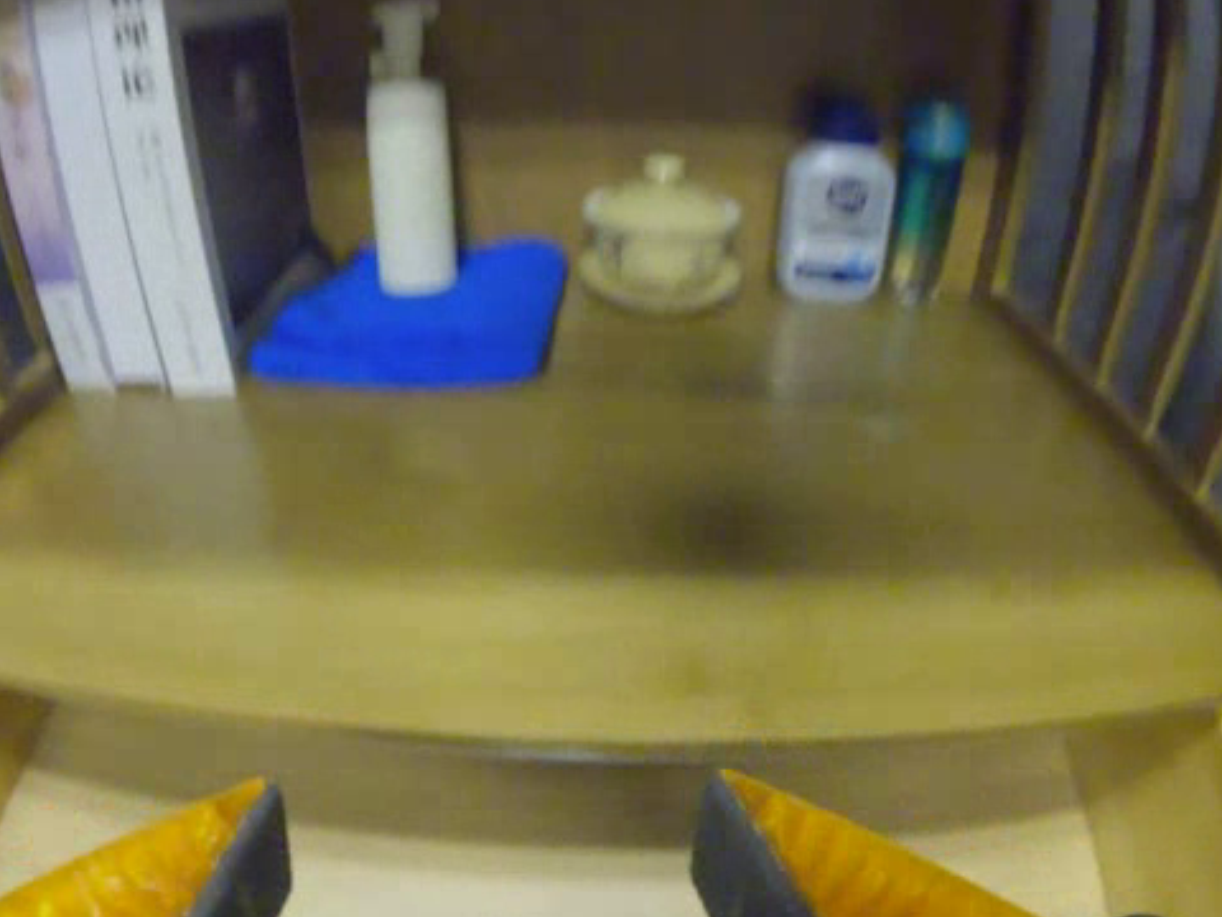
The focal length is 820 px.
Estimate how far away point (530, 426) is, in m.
0.322
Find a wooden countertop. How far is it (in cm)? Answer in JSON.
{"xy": [584, 566], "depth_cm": 25.1}
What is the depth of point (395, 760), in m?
0.333
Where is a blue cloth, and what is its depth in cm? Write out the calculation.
Location: (411, 319)
Edge pixels: (266, 328), (555, 308)
Apparent span = sqrt((555 - 266)^2 + (328 - 308)^2) = 290 px
Actual span ≈ 14.2 cm
Distance from the camera = focal length * actual span / apparent span = 820 * 14.2 / 290 = 40.2 cm
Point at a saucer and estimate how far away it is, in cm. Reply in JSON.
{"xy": [642, 299], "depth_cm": 40.7}
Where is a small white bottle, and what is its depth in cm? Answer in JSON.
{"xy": [836, 215], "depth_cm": 40.0}
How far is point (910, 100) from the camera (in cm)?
39.6
